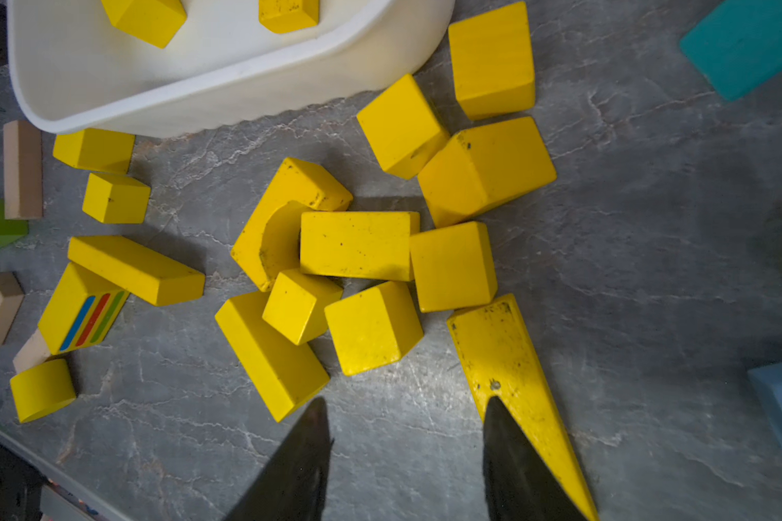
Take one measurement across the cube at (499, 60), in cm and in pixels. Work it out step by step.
Actual size ≈ 3.0 cm
Edge pixels: (452, 67), (532, 56)
Size in pixels = √((532 − 452)² + (67 − 56)²) = 81 px
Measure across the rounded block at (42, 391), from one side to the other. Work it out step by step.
Actual size ≈ 3.4 cm
Edge pixels: (34, 367), (50, 413)
Size in pixels = √((50 − 34)² + (413 − 367)²) = 49 px
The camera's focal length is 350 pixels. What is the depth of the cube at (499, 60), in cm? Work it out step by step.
Distance from the camera = focal length × actual size ÷ size in pixels = 350 × 3.0 ÷ 81 = 13.0 cm
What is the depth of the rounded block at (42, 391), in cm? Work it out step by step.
Distance from the camera = focal length × actual size ÷ size in pixels = 350 × 3.4 ÷ 49 = 24.3 cm
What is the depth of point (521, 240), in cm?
15.5
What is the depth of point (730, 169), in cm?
12.9
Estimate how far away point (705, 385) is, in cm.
13.1
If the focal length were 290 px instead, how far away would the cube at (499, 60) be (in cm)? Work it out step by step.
Distance from the camera = focal length × actual size ÷ size in pixels = 290 × 3.0 ÷ 81 = 10.7 cm
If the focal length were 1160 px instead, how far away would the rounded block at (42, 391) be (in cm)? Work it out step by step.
Distance from the camera = focal length × actual size ÷ size in pixels = 1160 × 3.4 ÷ 49 = 80.5 cm
